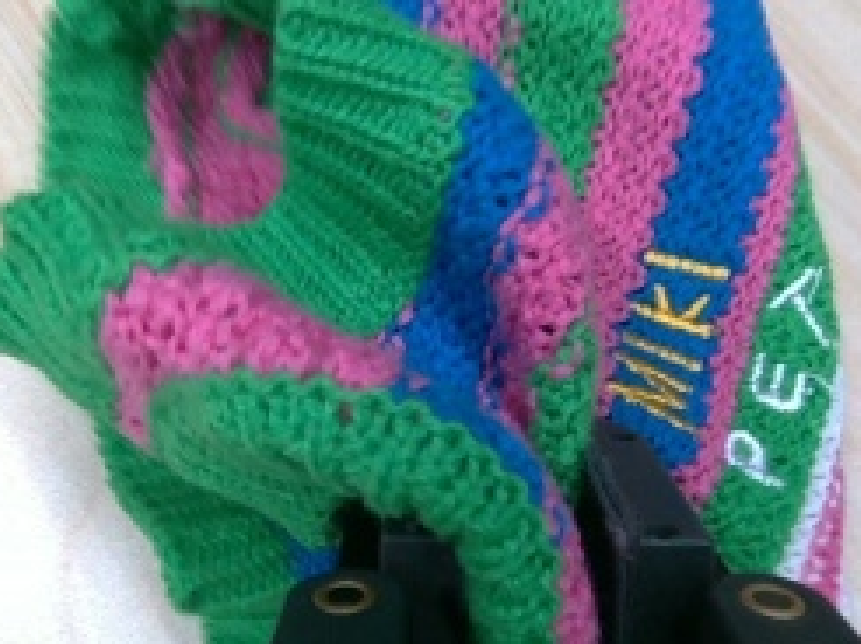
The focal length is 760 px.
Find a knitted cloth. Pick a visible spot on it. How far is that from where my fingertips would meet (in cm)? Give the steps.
Where the fingertips would meet: pixel (496, 464), depth ≈ 11.2 cm
Knitted cloth: pixel (537, 264), depth ≈ 8.4 cm
Forward = object depth - fingertip depth = 8.4 - 11.2 = -2.8 cm
Right of the fingertips ≈ 0.2 cm
Down from the fingertips ≈ -2.4 cm
Total distance = √(forward² + right² + down²) = √((-2.8)² + 0.2² + (-2.4)²) = 3.7 cm
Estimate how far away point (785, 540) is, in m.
0.101
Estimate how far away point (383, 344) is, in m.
0.089
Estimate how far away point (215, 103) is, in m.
0.120
